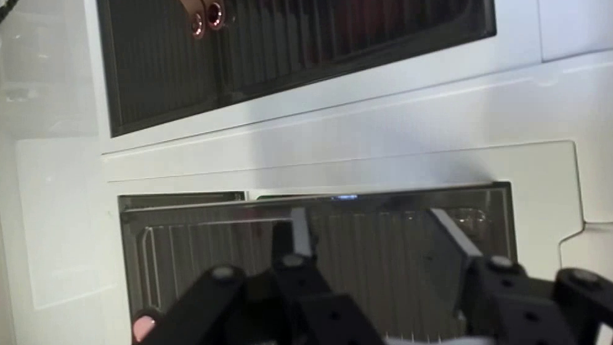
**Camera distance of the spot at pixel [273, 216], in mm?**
294

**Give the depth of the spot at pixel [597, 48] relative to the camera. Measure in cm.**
18.0

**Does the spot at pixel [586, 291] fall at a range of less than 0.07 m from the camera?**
nope

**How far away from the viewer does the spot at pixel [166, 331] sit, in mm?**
95

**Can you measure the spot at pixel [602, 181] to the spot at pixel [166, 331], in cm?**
17.0

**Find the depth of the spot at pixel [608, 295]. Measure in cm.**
11.5

